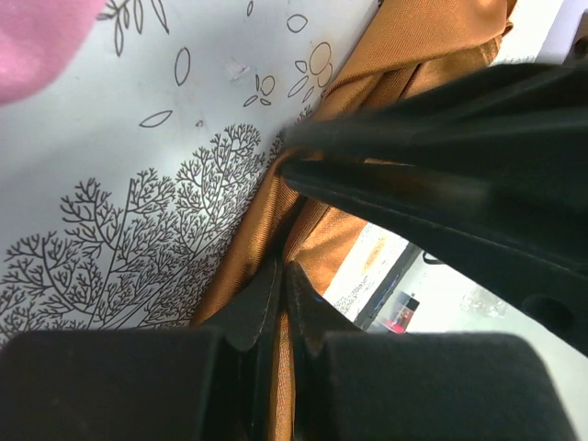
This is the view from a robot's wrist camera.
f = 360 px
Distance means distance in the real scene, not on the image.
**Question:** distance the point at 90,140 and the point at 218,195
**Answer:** Approximately 42 mm

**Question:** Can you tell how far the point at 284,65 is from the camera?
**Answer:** Approximately 100 mm

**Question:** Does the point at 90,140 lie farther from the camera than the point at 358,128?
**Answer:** No

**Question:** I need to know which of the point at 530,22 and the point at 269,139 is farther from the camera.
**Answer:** The point at 530,22

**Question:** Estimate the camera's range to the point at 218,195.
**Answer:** Approximately 105 mm

